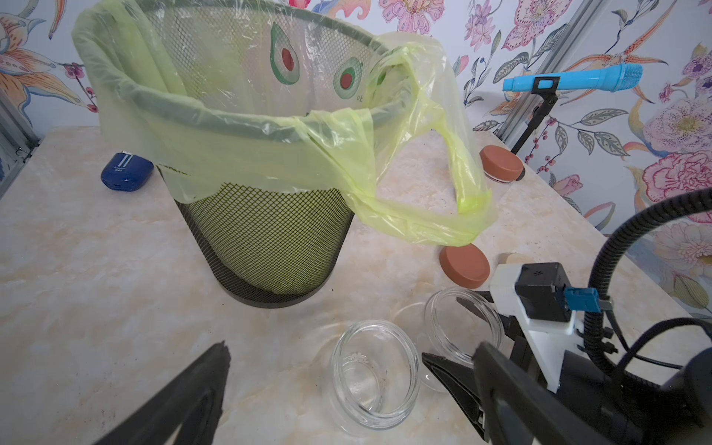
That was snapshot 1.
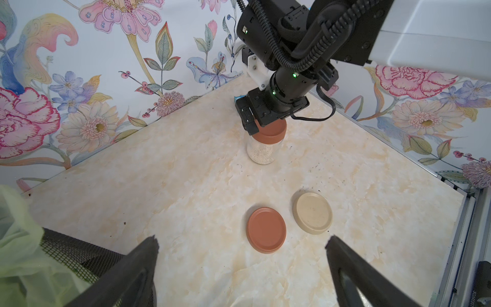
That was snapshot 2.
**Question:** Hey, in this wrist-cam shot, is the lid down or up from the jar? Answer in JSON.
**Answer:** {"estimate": "down"}

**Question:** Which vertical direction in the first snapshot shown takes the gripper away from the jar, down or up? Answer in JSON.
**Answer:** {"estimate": "up"}

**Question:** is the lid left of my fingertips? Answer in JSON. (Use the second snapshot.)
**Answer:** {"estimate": false}

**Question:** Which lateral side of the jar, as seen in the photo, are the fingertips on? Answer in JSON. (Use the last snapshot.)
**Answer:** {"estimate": "left"}

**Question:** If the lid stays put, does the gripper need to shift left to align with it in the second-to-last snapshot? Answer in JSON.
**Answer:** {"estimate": false}

